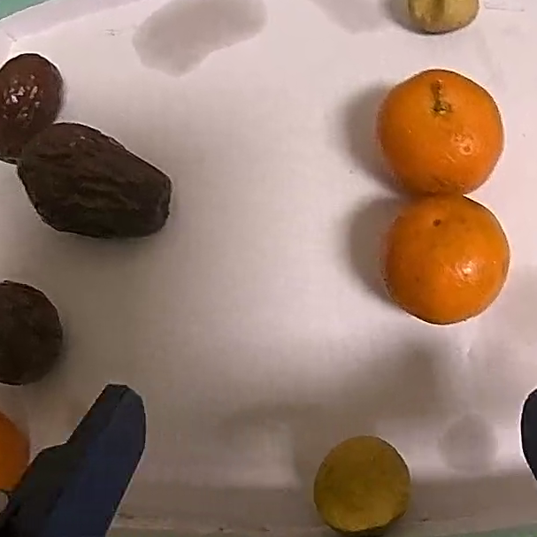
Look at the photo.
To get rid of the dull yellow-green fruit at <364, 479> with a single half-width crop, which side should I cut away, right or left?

right

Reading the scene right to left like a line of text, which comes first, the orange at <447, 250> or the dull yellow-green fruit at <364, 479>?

the orange

